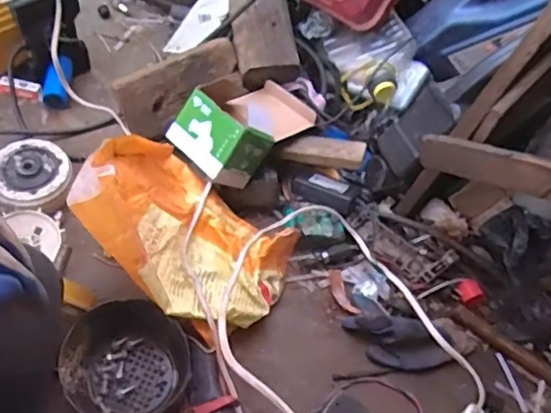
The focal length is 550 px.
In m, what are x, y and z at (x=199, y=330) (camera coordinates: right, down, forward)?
(-0.114, 0.182, 0.792)

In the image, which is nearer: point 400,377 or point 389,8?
point 400,377

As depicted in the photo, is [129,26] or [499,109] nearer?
[499,109]

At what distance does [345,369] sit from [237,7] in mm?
637

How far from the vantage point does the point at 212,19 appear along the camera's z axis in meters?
1.080

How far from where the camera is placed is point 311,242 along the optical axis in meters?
0.947

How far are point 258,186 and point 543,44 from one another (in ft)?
1.426

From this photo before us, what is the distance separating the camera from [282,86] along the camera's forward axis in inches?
40.06

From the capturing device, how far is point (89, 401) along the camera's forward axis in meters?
0.745

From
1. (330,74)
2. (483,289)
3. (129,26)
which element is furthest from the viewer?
(129,26)

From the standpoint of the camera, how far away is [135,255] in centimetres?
69.0

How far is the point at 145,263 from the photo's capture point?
701mm

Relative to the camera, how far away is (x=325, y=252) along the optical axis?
3.097 feet

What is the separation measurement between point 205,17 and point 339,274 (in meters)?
0.556

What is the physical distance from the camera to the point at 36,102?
1066 millimetres

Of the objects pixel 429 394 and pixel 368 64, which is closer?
pixel 429 394

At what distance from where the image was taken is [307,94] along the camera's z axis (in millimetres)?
1034

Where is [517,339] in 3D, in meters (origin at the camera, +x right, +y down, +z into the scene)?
(0.357, 0.203, 0.896)

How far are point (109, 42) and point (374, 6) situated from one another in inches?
21.96

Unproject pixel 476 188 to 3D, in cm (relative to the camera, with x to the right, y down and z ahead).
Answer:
(31.6, -2.7, 96.6)

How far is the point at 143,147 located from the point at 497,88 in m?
0.478

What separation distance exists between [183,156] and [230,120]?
0.370 feet

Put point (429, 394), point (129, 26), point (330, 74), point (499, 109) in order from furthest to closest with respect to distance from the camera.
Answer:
point (129, 26), point (330, 74), point (429, 394), point (499, 109)
